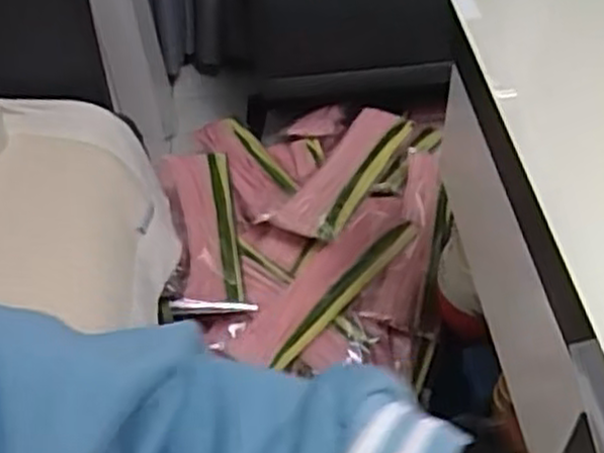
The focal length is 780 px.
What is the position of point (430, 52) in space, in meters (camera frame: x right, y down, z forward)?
(0.225, -0.306, 1.368)

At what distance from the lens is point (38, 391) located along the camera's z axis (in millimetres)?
287

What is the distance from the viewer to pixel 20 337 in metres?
0.305

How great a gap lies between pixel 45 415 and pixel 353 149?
88.2 cm

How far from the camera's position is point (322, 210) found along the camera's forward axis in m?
1.013

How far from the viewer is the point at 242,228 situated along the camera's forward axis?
44.95 inches

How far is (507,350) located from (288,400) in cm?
82.3

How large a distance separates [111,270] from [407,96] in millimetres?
663

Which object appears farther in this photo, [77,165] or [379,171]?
[379,171]

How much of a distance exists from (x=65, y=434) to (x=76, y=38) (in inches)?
29.97

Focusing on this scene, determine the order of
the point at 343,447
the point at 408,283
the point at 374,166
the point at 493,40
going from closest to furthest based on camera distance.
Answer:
1. the point at 343,447
2. the point at 493,40
3. the point at 408,283
4. the point at 374,166

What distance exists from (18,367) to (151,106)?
41.95 inches

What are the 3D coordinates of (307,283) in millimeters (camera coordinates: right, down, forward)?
(6, 74, 1007)

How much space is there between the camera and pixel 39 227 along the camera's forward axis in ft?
2.657

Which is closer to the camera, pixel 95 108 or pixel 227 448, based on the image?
pixel 227 448

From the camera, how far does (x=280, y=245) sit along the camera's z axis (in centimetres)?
104.0

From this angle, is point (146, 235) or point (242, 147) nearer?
point (146, 235)

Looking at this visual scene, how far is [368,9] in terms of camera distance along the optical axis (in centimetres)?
124.2

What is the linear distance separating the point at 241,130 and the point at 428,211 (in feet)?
1.098

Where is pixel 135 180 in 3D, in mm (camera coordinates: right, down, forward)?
(-181, -50, 839)

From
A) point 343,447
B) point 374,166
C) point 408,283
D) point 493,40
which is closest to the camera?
point 343,447

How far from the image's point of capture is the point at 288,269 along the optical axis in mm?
1026

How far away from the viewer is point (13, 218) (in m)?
0.807
